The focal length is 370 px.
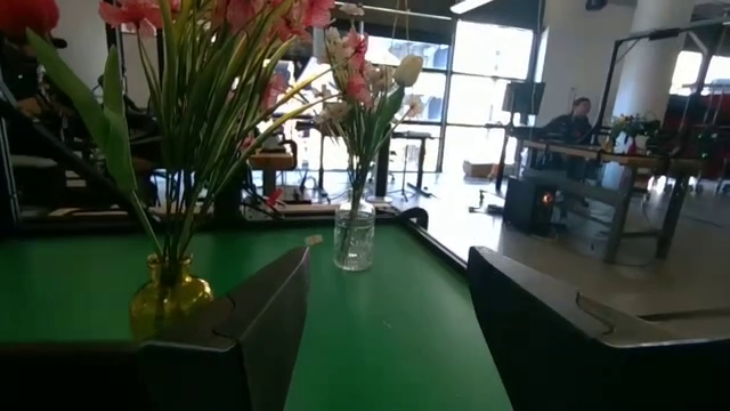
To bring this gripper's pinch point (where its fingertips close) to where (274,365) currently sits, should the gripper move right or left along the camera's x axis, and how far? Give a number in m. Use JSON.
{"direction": "left", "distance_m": 0.027}

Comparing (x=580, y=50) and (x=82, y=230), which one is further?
(x=580, y=50)

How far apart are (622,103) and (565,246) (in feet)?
5.60

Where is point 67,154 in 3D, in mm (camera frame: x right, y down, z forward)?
(-501, -79, 622)

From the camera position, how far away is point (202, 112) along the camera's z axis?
0.27 metres

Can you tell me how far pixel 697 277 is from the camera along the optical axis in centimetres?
271.9

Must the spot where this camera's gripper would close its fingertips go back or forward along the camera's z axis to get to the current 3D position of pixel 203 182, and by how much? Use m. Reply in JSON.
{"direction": "forward", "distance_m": 0.186}

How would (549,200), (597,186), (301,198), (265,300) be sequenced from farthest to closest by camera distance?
(549,200) → (597,186) → (301,198) → (265,300)

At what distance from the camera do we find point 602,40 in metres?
4.52

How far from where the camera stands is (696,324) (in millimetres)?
2088

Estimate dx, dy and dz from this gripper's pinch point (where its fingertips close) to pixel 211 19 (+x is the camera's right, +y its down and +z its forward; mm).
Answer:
(-117, -146, 149)

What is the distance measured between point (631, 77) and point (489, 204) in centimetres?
187.5

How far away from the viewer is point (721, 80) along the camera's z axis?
334.8 centimetres

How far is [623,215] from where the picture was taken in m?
2.88

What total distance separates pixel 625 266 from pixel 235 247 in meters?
3.21

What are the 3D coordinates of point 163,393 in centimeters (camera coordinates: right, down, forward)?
(-2.0, 1.9, 3.6)

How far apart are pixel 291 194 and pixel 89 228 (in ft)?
5.97

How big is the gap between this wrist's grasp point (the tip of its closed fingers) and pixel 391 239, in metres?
0.64

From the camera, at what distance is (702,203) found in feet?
12.62

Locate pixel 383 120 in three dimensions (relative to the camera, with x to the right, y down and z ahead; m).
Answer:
(0.030, -0.119, 0.544)

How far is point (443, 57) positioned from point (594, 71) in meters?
1.89

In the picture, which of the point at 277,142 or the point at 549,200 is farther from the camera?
the point at 549,200

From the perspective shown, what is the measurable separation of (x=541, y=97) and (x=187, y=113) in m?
4.39

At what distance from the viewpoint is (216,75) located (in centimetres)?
26.8

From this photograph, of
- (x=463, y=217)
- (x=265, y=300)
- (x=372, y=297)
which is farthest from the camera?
(x=463, y=217)

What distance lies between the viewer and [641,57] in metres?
3.58

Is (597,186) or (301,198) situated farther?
(597,186)
